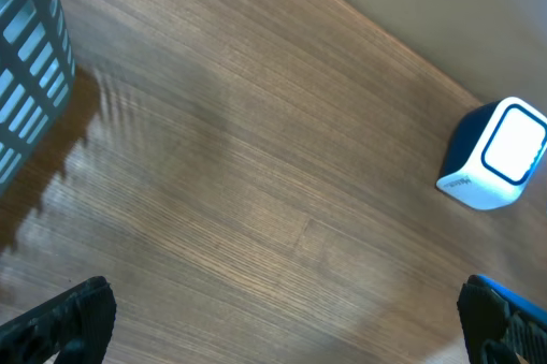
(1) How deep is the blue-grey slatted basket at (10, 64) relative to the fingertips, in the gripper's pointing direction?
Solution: About 0.138 meters, forward only.
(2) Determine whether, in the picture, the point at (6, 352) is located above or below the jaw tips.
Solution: In the picture, the point at (6, 352) is below the jaw tips.
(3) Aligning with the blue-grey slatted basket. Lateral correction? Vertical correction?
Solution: Just 0.163 meters to the left and 0.040 meters up.
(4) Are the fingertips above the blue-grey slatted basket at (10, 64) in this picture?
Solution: No.
